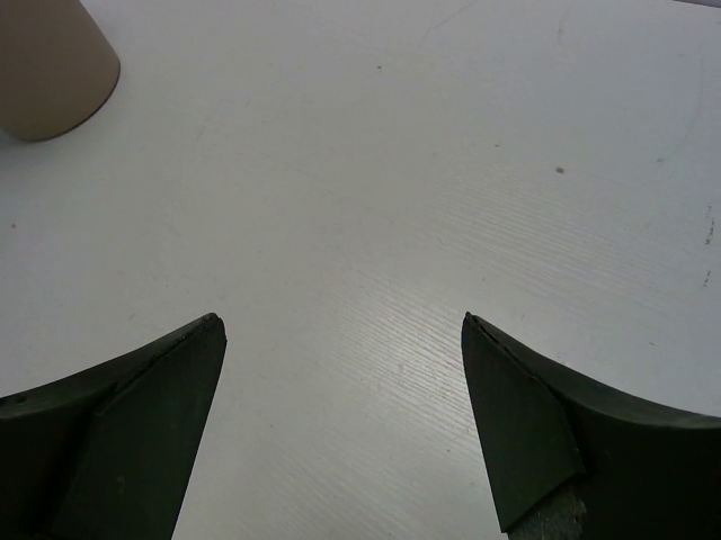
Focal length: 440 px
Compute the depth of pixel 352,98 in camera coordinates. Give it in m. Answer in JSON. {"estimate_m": 0.430}
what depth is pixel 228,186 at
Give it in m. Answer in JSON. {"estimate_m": 0.415}
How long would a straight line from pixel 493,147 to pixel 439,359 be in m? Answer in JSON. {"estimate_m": 0.189}
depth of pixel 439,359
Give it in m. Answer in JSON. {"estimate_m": 0.309}
